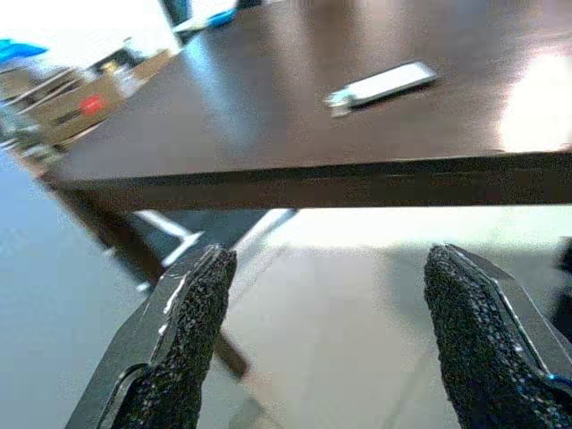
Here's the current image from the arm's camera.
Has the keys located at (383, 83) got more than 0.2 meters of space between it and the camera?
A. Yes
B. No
A.

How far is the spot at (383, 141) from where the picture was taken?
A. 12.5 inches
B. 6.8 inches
A.

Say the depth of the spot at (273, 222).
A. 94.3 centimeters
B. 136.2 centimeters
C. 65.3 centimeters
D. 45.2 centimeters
B.

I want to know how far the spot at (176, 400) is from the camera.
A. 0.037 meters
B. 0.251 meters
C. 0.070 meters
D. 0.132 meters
C.

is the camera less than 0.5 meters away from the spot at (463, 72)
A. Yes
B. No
A.

